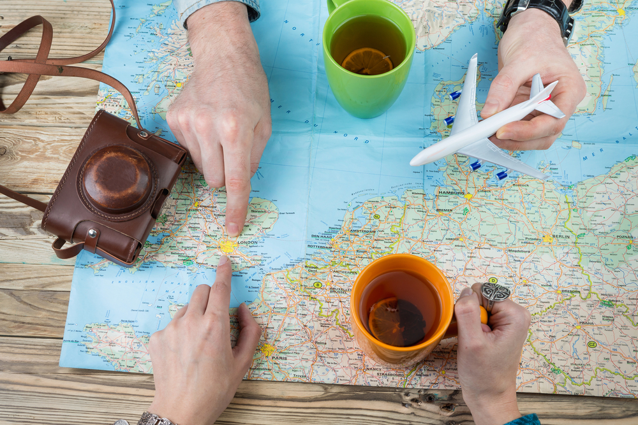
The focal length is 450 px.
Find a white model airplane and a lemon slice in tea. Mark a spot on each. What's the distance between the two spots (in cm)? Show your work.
White model airplane: pixel (486, 128), depth ~ 42.7 cm
Lemon slice in tea: pixel (396, 322), depth ~ 39.8 cm
Offset across the image ~ 20.1 cm
Depth offset = 42.7 - 39.8 = 2.9 cm
Distance = sqrt(offset across the image**2 + depth offset**2) = sqrt(20.1**2 + 2.9**2) = 20.3 cm
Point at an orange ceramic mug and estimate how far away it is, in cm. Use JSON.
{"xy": [439, 324], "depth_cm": 36.4}
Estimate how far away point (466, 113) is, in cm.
46.0
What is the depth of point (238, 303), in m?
0.478
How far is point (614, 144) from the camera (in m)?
0.499
